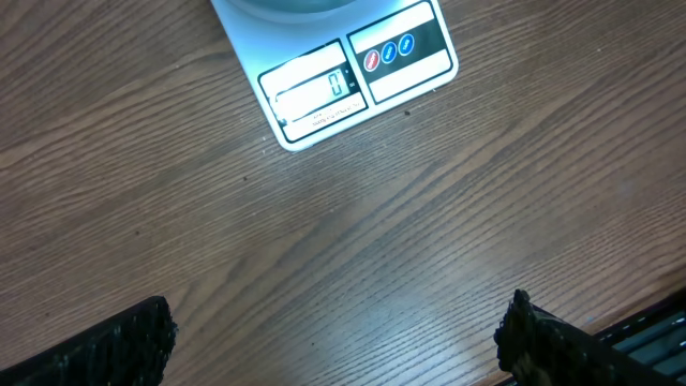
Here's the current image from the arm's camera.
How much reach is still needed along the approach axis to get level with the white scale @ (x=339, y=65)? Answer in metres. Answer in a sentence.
Depth-wise, along the approach, the white scale @ (x=339, y=65) lies in front of the fingers by 0.20 metres.
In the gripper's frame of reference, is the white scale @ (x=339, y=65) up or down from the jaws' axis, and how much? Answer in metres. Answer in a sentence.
For the arm to point straight at the white scale @ (x=339, y=65), its up/down shift in the gripper's own frame is 0.04 metres up.
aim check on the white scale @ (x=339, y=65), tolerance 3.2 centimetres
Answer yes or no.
No.
